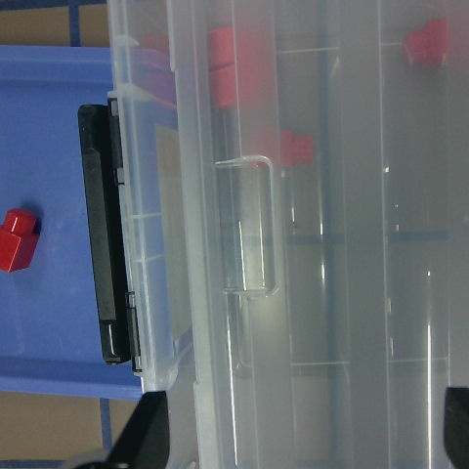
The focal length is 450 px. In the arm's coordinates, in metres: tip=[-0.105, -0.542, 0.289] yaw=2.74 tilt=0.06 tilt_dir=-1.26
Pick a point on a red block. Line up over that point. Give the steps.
Red block: pixel (13, 239)
Going straight down, the gripper lands at: (295, 275)
Error right in the image ≈ -0.266 m
Error up in the image ≈ 0.043 m
Image right, in the arm's axes = (cos(yaw), sin(yaw)) = (cos(2.74), sin(2.74)) = (-0.920, 0.391)
Image up, in the arm's axes = (-sin(yaw), cos(yaw)) = (-0.391, -0.920)
Move = error right × image right + error up × image up = -0.266 × (-0.920, 0.391) + 0.043 × (-0.391, -0.920) = (0.228, -0.144) m
Goal = tip + move = (-0.105, -0.542) + (0.228, -0.144) = (0.123, -0.686) m
Length of the move = √(0.228² + (-0.144)²) = 0.270 m
Lined up to begin with (within 0.02 m)? 0.270 ≥ 0.02, so no
